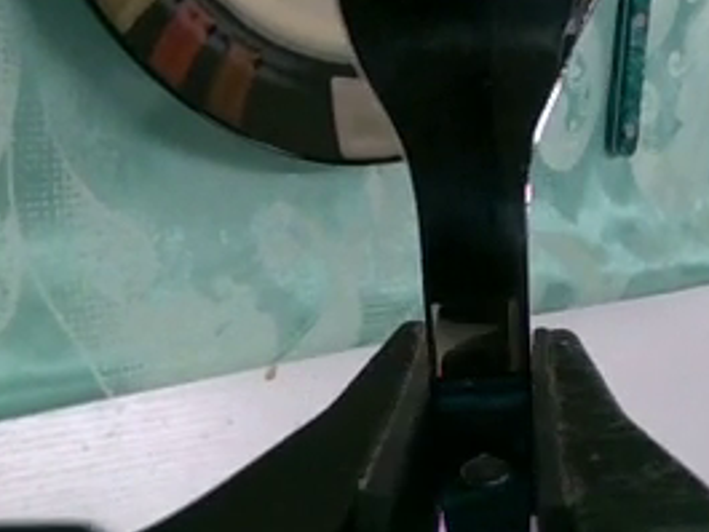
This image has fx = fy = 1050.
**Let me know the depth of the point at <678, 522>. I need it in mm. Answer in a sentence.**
The point at <678, 522> has a depth from the camera of 77 mm.

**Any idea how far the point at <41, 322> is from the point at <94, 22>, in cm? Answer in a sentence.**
The Euclidean distance from the point at <41, 322> to the point at <94, 22> measures 8.4 cm.

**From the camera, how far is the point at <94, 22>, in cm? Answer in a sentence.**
The depth of the point at <94, 22> is 29.7 cm.

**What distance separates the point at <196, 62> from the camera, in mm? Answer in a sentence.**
The point at <196, 62> is at a depth of 299 mm.

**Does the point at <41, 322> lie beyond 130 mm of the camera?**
yep

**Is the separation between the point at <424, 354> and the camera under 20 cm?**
yep

